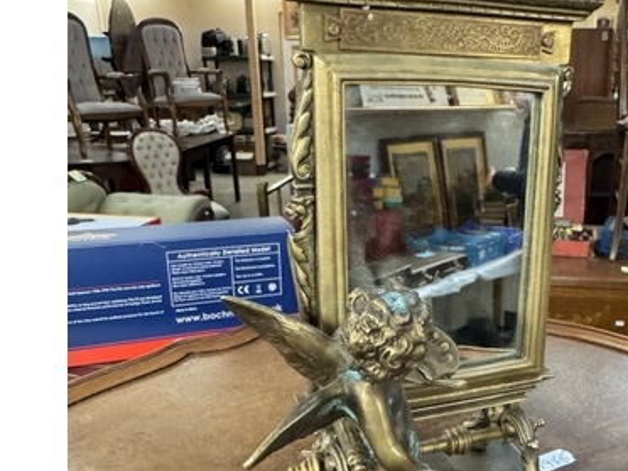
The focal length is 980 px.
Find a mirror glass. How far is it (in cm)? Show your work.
Location: (441, 201)
Edges: (414, 86), (481, 360)
Size in the image = sqrt((481 - 414)^2 + (360 - 86)^2) = 282 px
Real size: about 13.5 cm
Distance from the camera = focal length * real size / size in the image = 980 * 13.5 / 282 = 46.9 cm
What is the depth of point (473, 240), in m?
0.485
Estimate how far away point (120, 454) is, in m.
0.576
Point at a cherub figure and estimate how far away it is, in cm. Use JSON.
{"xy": [375, 411], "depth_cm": 40.6}
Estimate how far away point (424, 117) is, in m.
0.456
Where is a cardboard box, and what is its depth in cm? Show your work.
Location: (169, 282)
Edges: (68, 309), (286, 252)
Size in the image = sqrt((286 - 68)^2 + (309 - 252)^2) = 225 px
Real size: about 17.3 cm
Distance from the camera = focal length * real size / size in the image = 980 * 17.3 / 225 = 75.4 cm
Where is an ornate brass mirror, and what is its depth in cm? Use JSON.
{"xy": [434, 235], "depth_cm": 47.7}
